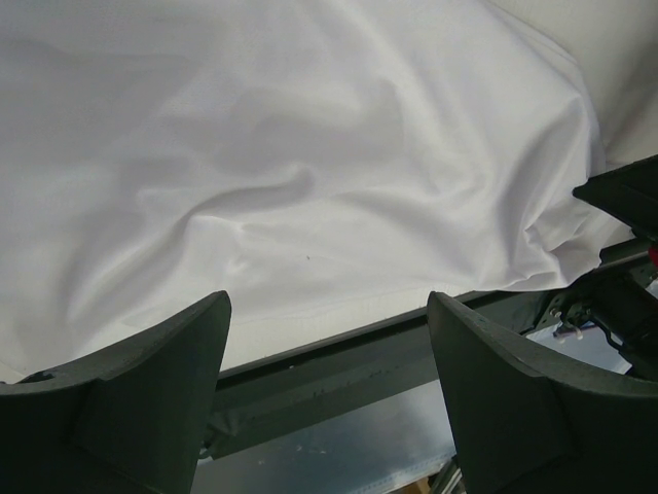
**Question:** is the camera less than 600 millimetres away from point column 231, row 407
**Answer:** yes

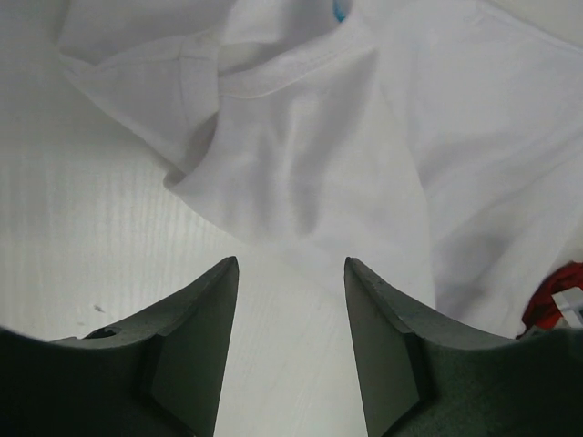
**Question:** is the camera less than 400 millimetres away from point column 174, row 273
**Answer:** yes

